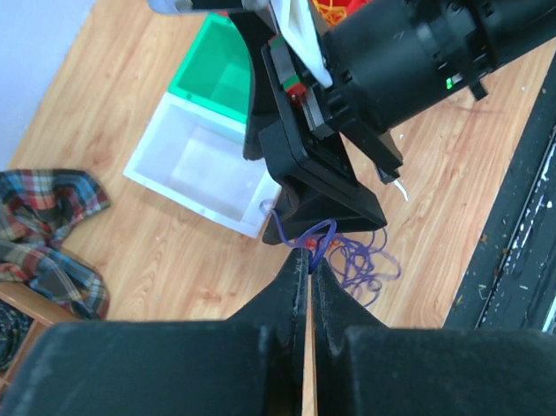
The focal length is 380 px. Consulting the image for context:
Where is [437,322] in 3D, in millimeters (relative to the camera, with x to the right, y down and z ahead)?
(192, 138, 440)

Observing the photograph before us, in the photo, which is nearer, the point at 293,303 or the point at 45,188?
the point at 293,303

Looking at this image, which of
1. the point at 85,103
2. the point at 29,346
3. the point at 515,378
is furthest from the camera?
the point at 85,103

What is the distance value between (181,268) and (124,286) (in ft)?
0.293

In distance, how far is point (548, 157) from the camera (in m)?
0.438

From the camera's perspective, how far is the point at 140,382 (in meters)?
0.032

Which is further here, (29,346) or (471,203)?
(29,346)

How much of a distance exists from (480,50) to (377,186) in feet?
1.133

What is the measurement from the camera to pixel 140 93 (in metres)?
0.613

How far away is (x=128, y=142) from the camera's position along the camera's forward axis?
0.603m

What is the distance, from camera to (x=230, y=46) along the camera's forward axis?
552mm

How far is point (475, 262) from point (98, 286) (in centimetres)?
50.7

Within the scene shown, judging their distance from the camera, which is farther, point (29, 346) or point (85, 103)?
point (85, 103)

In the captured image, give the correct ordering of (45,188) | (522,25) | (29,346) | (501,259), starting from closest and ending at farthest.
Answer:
(522,25), (501,259), (29,346), (45,188)

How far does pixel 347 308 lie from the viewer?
89 millimetres

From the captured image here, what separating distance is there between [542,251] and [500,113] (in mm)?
181

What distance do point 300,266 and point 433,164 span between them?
15.97 inches

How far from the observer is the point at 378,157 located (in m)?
0.184

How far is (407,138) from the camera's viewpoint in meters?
0.488

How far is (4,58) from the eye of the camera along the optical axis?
0.593 m

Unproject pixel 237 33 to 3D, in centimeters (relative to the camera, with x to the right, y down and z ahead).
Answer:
(-5.4, -23.7, 52.4)

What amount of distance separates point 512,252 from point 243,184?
14.01 inches

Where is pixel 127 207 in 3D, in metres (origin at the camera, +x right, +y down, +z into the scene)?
(-0.220, -0.001, 0.581)
